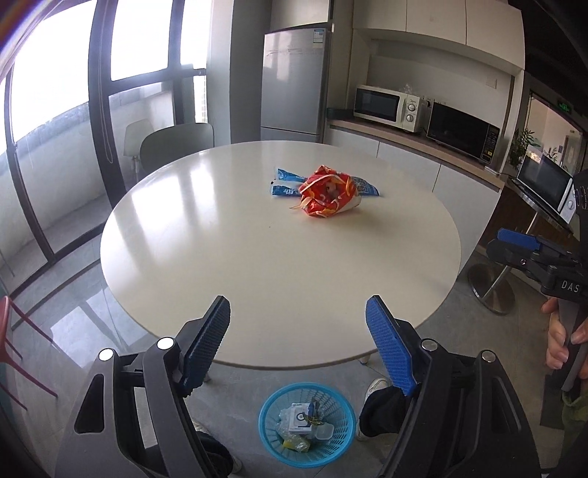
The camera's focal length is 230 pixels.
Check whether the red snack bag measures more than 200mm from side to side.
Answer: No
Which is closest to the camera between the blue basket and the red snack bag? Use a full sentence.
Answer: Depth-wise, of the blue basket and the red snack bag, the nearer is the red snack bag.
